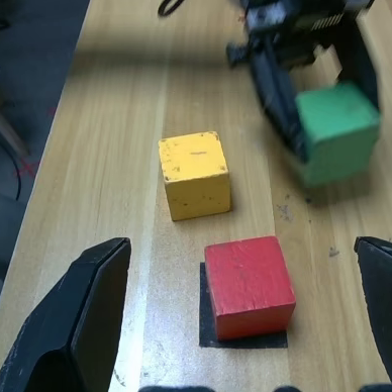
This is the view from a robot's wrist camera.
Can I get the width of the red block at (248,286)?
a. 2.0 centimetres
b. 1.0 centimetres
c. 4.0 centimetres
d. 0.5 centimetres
c. 4.0 centimetres
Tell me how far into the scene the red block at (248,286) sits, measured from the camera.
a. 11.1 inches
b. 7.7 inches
b. 7.7 inches
